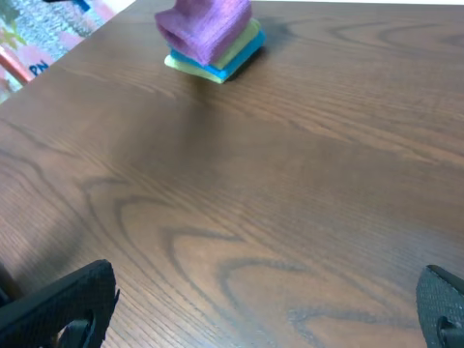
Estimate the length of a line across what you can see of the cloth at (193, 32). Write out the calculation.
True size: about 14.4 cm
Opposite edges: (160, 32), (241, 32)
Apparent size = 241 - 160 = 81 px
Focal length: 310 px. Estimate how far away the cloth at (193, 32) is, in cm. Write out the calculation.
Distance from the camera = focal length * true size / apparent size = 310 * 14.4 / 81 = 55.1 cm
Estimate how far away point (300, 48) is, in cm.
57.4
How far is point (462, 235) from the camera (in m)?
0.310
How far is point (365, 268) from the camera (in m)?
0.316
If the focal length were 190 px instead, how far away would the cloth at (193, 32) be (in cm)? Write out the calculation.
Distance from the camera = focal length * true size / apparent size = 190 * 14.4 / 81 = 33.8 cm
